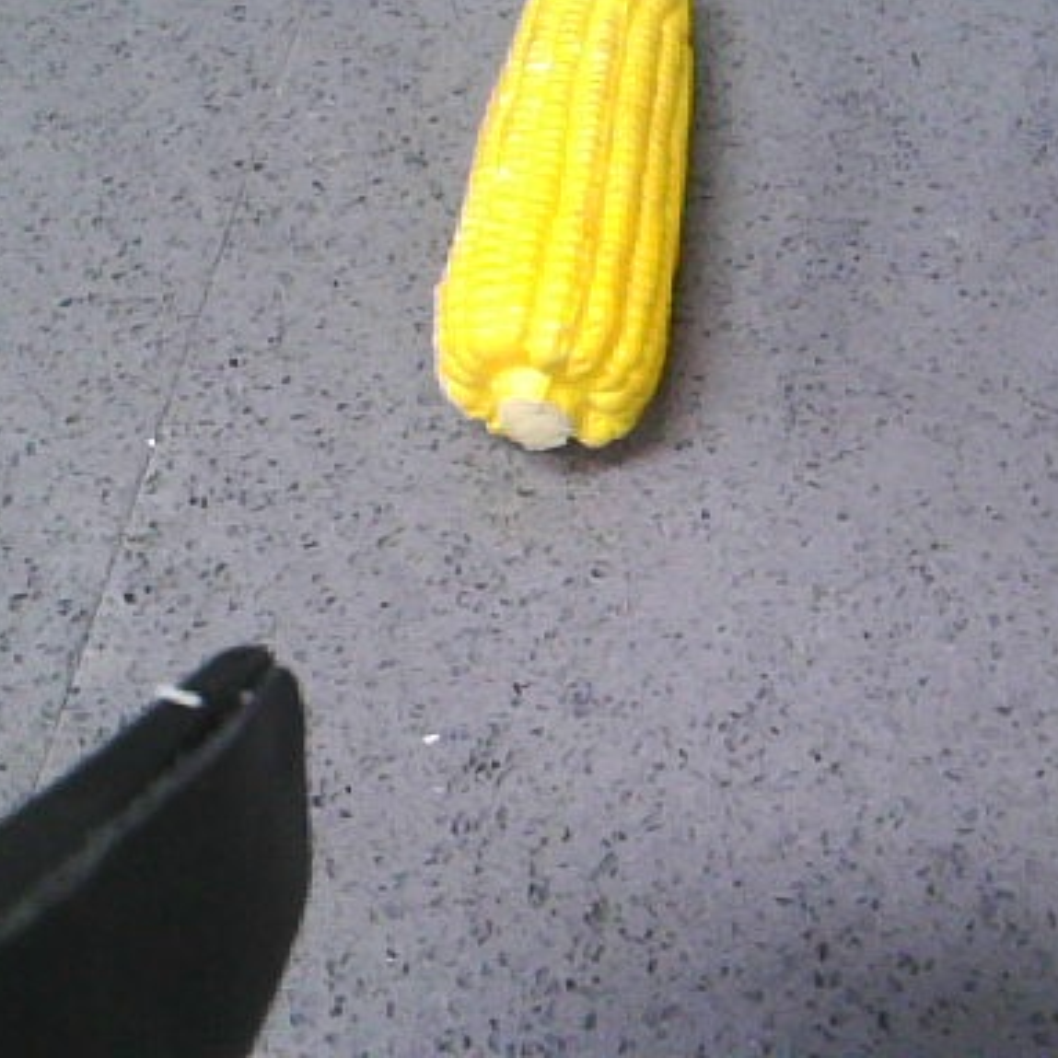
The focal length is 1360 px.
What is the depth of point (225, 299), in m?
0.329
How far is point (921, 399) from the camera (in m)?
0.319
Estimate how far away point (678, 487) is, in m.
0.303
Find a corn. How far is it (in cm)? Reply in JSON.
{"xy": [562, 258], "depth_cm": 28.3}
